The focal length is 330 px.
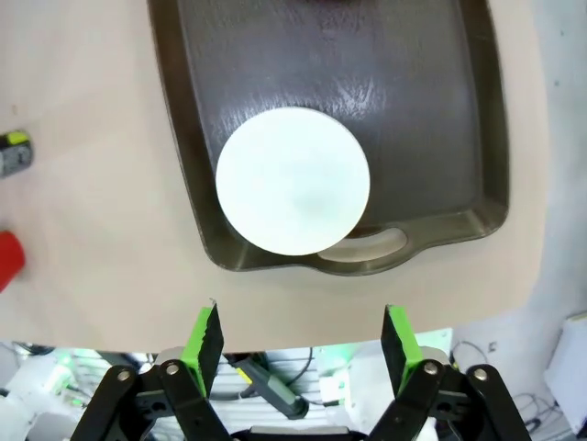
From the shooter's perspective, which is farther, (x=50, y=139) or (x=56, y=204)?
(x=56, y=204)

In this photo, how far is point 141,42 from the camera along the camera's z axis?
10.08 inches

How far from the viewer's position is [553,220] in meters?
1.17

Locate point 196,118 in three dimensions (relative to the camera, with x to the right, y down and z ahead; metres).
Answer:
(-0.086, -0.097, 0.275)

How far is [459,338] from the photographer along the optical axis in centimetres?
143.6

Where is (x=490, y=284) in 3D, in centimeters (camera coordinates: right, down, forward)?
(22.1, 6.2, 32.6)

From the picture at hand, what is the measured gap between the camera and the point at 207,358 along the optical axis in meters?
0.12

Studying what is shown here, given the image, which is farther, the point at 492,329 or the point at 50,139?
the point at 492,329

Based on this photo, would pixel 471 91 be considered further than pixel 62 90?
No

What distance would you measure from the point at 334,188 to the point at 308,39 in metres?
0.13

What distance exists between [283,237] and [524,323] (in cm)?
173.0

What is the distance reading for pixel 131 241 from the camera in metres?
0.34

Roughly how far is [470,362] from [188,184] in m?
1.76

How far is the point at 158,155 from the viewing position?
29.8cm

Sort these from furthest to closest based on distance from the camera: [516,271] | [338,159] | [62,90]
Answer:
[516,271], [62,90], [338,159]

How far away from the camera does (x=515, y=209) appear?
0.959ft

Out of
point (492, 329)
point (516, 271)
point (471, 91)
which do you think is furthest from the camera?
point (492, 329)

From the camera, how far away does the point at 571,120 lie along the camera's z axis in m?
1.00

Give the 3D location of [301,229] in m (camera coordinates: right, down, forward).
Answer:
(0.005, 0.000, 0.252)

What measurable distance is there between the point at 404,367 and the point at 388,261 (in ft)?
0.62

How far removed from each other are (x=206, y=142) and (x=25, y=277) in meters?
0.36

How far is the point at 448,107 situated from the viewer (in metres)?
0.26

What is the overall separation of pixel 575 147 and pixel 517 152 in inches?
51.11
